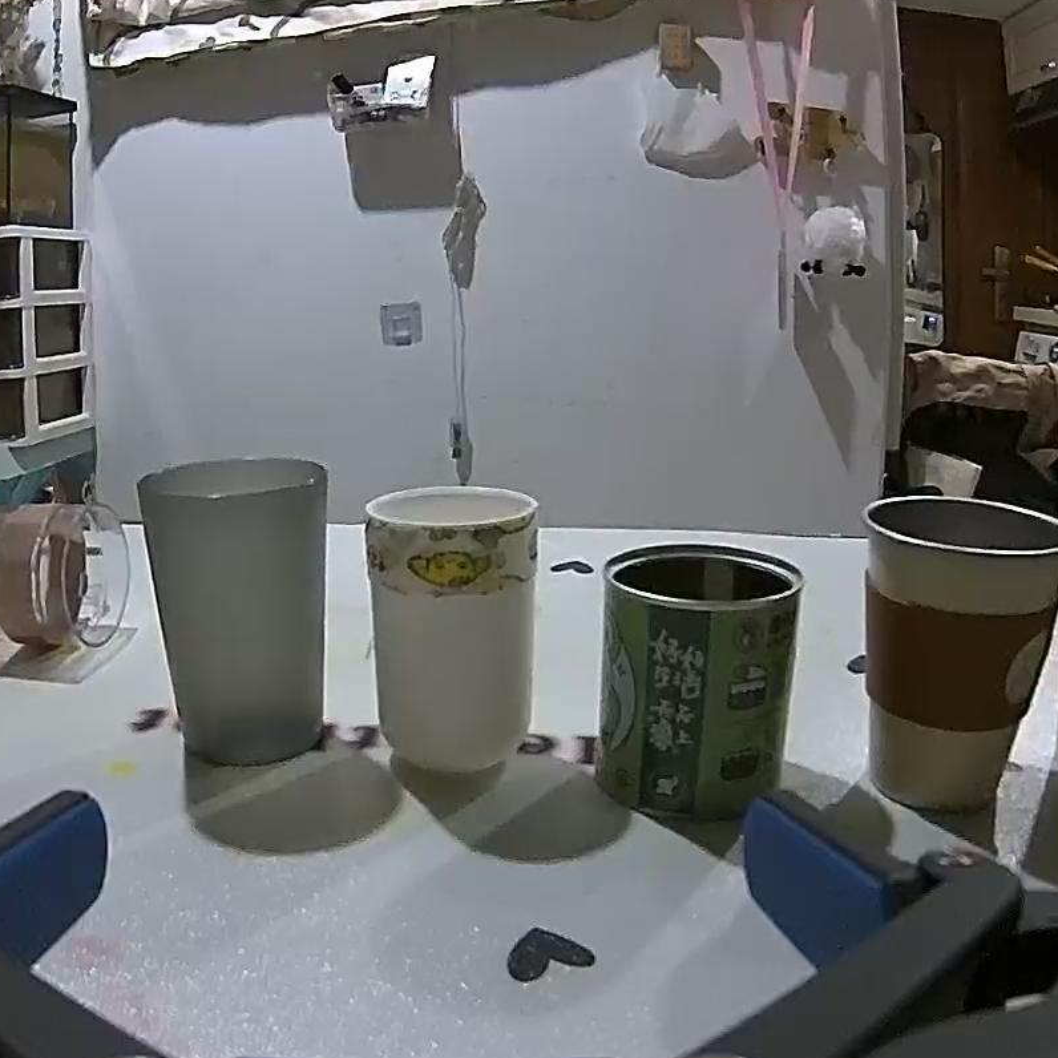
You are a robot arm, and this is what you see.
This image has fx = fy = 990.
Prompt: Suppose the robot picks up the grey tumbler at (230,528), then the white cup at (452,558). Which way does its hand move between the picks, right or left?
Response: right

Prompt: Would sliding the grey tumbler at (230,528) a little leftward in the image bring it nearer to the white cup at (452,558)?
Response: no

